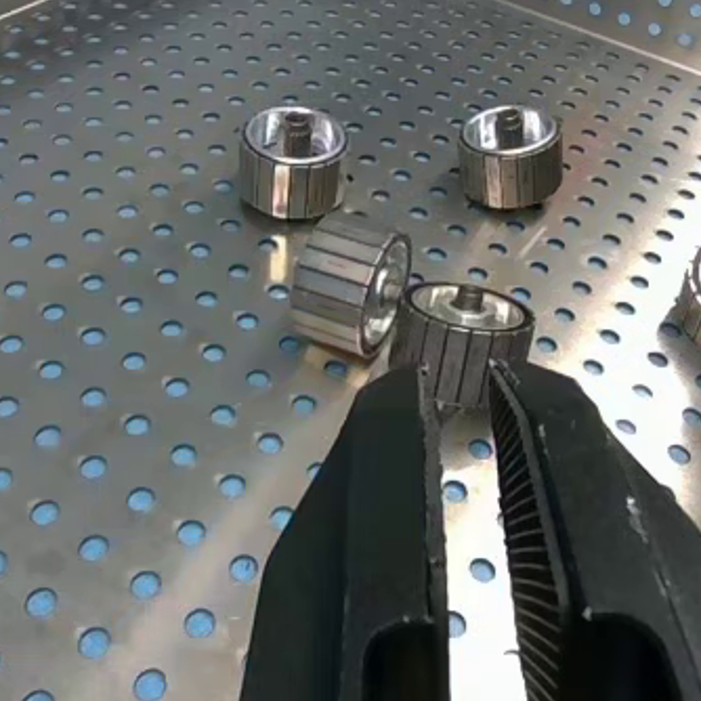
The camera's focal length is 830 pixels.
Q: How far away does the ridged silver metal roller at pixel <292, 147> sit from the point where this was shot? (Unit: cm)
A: Somewhere near 27.7 centimeters.
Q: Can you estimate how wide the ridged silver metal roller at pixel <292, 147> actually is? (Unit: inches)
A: The ridged silver metal roller at pixel <292, 147>: about 1.3 inches.
